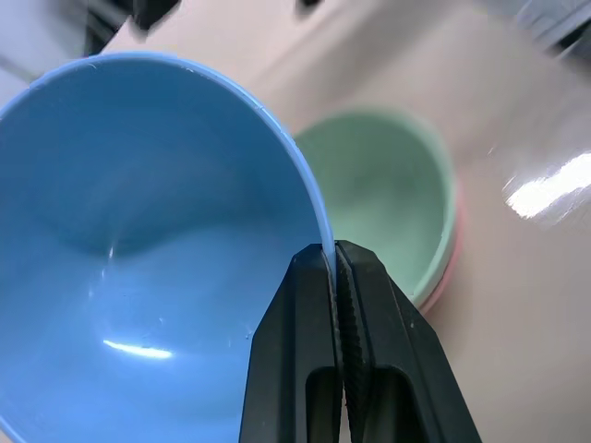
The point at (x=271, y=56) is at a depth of 39.8 centimetres.
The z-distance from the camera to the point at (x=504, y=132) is 24.1 centimetres.
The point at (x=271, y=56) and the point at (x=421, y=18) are 16.1 centimetres apart.
